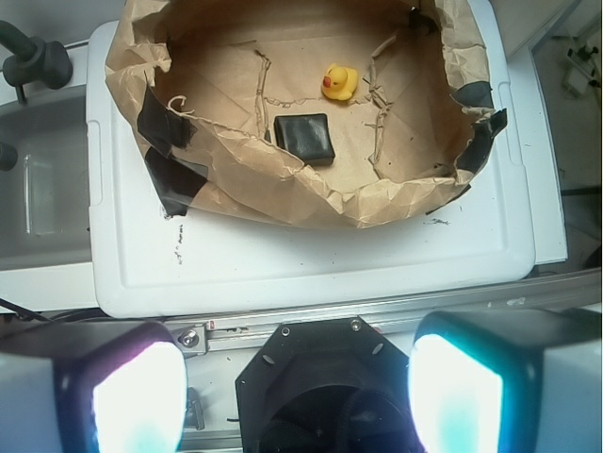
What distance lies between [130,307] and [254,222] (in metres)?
0.14

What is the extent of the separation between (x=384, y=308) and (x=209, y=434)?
0.19 m

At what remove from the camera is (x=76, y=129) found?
0.971ft

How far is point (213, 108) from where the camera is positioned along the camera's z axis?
287mm

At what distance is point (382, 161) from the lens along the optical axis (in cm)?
27.6

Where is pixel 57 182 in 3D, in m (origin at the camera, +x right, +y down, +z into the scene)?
(-0.230, -0.049, 0.297)

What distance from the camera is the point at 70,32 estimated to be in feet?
0.96

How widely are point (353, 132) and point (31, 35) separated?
344 millimetres

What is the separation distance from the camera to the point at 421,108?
27.9cm

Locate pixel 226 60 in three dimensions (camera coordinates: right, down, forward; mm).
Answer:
(-57, -161, 289)

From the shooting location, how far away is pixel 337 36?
0.29 meters

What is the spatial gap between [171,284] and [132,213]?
74 mm

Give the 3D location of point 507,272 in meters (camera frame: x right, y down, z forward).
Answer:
(0.198, 0.037, 0.267)

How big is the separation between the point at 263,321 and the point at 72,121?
0.27m

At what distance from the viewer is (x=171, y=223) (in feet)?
0.92

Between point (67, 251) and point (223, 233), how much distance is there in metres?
0.16

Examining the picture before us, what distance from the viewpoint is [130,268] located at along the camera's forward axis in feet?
0.91

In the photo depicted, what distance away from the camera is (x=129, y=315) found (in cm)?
27.5
